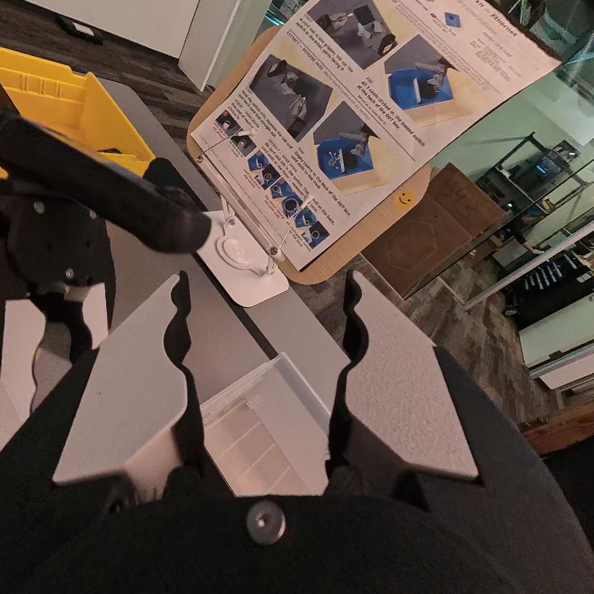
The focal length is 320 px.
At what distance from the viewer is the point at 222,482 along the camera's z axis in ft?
1.00

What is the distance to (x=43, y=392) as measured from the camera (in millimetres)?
306

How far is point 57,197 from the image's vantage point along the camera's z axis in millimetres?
169

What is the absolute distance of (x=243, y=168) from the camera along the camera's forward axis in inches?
18.84

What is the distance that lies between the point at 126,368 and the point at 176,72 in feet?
12.56

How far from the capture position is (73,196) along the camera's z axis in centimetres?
15.4

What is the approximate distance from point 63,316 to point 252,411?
295 millimetres

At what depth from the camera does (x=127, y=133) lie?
498 mm

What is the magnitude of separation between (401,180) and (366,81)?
0.14m

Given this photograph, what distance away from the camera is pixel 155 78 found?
2667mm

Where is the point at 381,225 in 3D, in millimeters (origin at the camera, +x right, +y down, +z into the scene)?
(110, -94, 437)

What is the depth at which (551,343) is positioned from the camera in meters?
3.76

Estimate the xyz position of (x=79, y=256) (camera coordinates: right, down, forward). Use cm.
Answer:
(-13.7, -2.5, 19.1)

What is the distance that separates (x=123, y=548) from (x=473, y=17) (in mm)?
623

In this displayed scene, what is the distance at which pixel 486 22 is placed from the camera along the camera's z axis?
446 mm

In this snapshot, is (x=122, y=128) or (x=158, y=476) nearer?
(x=158, y=476)

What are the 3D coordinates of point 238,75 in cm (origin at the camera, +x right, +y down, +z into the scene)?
(-9.1, -33.8, 48.6)

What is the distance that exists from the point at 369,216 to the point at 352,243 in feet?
0.13
